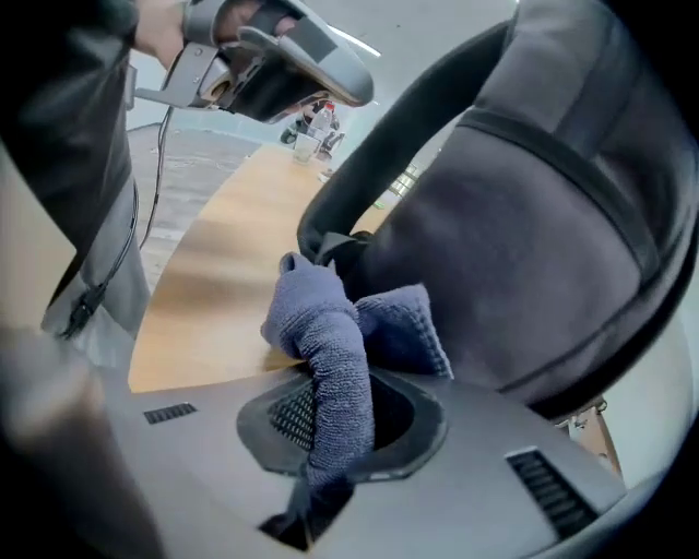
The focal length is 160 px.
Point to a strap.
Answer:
(339, 236)

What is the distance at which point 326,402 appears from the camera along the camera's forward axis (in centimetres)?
7.0

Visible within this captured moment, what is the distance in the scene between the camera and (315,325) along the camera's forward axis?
0.078 meters

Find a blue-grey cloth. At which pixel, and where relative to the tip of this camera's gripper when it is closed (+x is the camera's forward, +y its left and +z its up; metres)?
[334, 339], offset (-0.033, -0.001, 0.024)

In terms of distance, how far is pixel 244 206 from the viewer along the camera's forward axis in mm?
205

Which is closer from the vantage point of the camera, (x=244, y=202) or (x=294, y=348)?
(x=294, y=348)

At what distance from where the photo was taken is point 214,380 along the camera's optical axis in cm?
8.5

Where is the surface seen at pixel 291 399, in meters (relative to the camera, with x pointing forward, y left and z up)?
(0.061, 0.024, -0.054)

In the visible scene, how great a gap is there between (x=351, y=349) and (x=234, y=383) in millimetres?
59

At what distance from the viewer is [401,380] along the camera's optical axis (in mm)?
72

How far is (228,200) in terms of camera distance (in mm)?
197

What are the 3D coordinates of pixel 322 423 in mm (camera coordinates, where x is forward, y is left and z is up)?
(67, 12, -74)

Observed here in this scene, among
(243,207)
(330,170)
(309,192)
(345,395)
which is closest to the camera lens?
(345,395)

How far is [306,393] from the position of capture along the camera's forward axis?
0.227 ft

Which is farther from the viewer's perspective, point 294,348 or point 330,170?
point 330,170

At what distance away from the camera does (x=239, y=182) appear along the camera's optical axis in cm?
23.8

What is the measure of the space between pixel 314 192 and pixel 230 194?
19.2 cm

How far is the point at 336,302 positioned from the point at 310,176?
47.2cm
